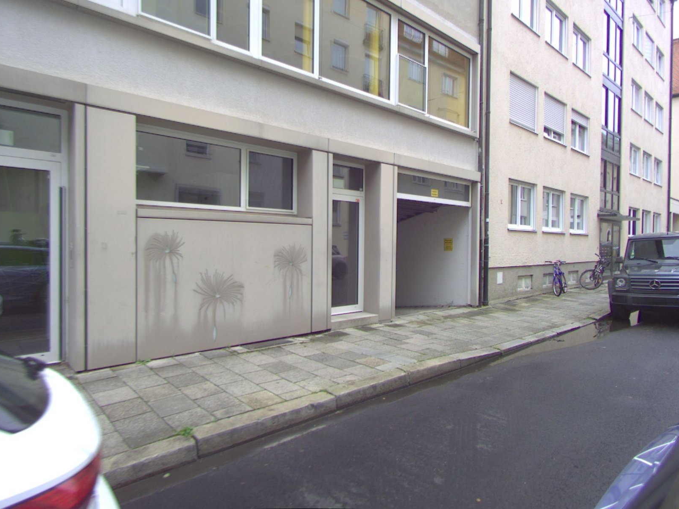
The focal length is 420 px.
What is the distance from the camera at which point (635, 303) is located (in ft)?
31.3

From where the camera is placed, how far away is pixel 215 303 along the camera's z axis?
548 cm

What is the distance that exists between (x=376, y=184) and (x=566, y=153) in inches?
368

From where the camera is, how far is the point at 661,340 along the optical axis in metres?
7.53

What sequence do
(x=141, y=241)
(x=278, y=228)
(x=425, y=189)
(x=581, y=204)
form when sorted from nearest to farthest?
(x=141, y=241) < (x=278, y=228) < (x=425, y=189) < (x=581, y=204)

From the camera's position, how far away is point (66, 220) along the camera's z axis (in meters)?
4.65

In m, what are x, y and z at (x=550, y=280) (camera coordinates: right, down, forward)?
(6.56, 0.78, 13.67)

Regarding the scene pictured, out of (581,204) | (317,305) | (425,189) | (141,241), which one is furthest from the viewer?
(581,204)

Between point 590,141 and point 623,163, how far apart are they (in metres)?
3.95

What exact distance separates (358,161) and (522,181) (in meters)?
6.37

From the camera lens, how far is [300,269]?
648 cm

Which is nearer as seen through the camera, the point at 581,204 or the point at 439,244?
the point at 439,244

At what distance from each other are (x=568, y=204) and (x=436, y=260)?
6.16m

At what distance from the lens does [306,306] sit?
259 inches

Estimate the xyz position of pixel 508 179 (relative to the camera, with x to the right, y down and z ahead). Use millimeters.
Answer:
(4415, -1909, 11401)

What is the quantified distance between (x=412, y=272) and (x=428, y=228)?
4.16 feet

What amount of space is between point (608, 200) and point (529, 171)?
7.29 meters

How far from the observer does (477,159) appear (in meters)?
10.3

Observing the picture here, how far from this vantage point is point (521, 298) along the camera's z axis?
11.9 m

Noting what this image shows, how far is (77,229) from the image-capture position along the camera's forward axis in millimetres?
4362

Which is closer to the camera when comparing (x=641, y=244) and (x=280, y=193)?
(x=280, y=193)

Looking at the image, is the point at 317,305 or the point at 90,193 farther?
the point at 317,305

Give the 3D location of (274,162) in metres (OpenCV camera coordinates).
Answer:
(-1.15, -1.55, 7.34)
